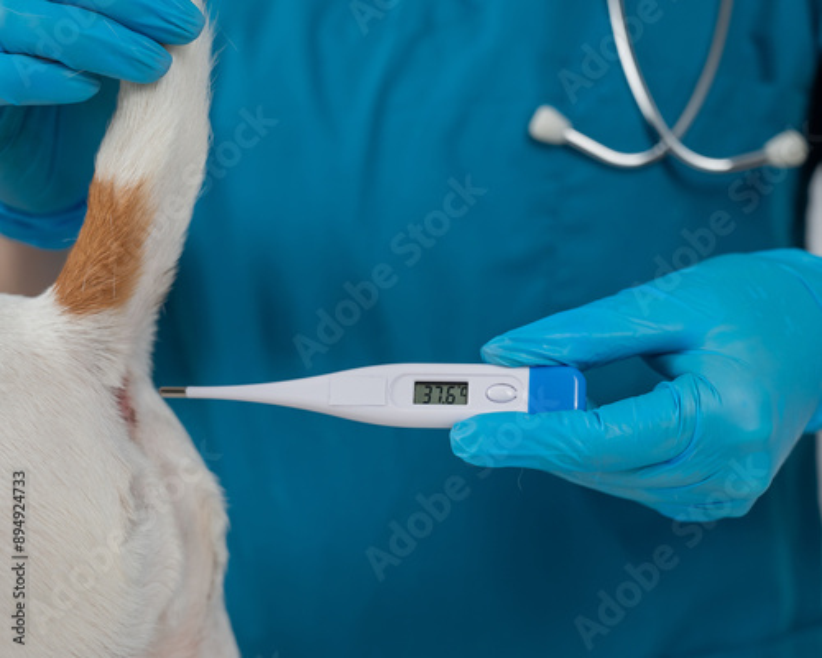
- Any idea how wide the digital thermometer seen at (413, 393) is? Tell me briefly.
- Approximately 1.8 cm.
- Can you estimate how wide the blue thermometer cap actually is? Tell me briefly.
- Roughly 1.3 cm.
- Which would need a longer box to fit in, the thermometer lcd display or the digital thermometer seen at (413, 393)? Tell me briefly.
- Probably the digital thermometer.
